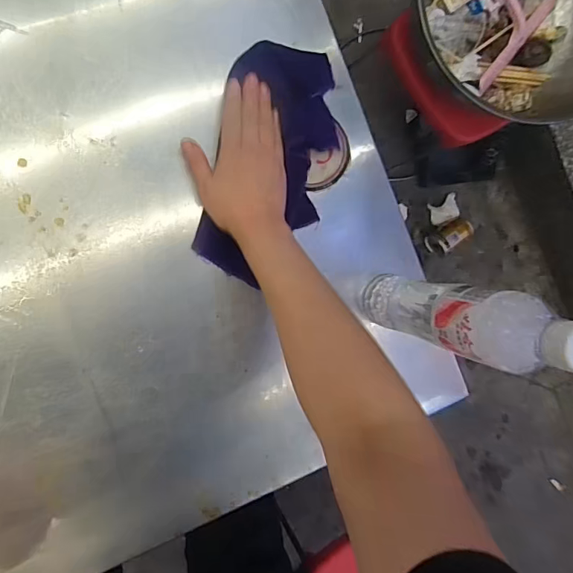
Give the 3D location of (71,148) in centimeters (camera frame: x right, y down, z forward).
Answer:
(-23.0, -14.7, 40.0)

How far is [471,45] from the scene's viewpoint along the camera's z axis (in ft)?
2.416

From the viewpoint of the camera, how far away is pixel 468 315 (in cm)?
37.4

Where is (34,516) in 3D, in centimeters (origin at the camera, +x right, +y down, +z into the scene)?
(-27.7, 24.7, 44.2)

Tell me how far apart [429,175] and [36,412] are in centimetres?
94.1

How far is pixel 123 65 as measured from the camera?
1.332 feet

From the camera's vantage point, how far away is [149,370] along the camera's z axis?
1.477 ft

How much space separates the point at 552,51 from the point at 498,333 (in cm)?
66.0

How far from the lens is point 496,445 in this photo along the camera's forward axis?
1.209 metres

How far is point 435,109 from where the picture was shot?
796 mm

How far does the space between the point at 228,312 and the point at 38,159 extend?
0.864ft

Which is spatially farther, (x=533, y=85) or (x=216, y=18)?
(x=533, y=85)

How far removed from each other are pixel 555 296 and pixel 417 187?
0.416 meters

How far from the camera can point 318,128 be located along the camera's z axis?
0.478 m

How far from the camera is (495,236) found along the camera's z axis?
1.147m

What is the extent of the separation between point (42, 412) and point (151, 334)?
14.0cm

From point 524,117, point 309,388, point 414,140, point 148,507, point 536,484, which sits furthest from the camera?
point 536,484

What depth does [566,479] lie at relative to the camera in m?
1.269

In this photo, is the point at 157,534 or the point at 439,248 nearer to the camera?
the point at 157,534

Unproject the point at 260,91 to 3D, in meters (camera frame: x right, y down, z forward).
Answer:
(-0.033, -0.214, 0.443)

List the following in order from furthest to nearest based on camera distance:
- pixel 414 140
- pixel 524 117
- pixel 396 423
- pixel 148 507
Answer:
pixel 414 140
pixel 524 117
pixel 148 507
pixel 396 423

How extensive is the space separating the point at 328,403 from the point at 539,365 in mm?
149

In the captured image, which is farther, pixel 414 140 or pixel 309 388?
pixel 414 140
